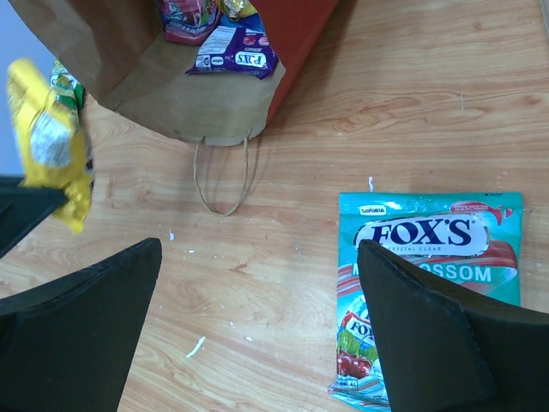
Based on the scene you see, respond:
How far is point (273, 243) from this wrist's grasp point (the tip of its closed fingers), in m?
0.193

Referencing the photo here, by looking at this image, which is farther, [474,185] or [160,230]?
[160,230]

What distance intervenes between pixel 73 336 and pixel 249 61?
36.4 cm

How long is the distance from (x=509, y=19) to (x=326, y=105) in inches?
6.48

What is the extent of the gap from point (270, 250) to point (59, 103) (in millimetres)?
218

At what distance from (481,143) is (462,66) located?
73mm

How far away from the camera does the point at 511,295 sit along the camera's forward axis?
8.55 inches

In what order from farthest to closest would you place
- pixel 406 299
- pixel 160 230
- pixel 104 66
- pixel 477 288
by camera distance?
pixel 160 230 → pixel 104 66 → pixel 477 288 → pixel 406 299

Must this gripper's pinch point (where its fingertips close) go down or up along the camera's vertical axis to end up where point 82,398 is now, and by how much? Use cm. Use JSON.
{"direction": "down", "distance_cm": 3.3}

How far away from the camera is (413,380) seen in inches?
3.67

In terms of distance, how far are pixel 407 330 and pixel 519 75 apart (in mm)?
263

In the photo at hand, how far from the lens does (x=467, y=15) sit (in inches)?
11.40

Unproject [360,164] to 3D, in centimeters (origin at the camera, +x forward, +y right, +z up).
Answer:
(31.1, 8.3, 3.7)

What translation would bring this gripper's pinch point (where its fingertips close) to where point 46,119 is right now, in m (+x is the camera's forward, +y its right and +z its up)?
(0.050, -0.129, 0.070)

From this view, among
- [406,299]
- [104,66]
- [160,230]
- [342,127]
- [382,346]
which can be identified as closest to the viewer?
[406,299]

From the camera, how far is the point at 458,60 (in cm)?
28.5

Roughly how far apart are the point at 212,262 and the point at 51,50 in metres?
0.265

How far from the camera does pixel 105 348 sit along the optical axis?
0.332ft

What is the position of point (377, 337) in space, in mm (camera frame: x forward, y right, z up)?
(123, 39, -50)

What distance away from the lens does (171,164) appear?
451mm

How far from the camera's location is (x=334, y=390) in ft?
0.857

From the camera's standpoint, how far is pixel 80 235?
528mm

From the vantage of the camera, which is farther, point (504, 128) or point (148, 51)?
point (148, 51)

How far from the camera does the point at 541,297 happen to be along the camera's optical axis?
0.223m

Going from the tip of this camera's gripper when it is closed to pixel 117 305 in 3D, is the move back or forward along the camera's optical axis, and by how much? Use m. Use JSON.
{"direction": "back", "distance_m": 0.040}

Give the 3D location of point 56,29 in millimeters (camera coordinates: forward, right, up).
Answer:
(316, -207, 167)

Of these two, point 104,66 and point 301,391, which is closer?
point 301,391
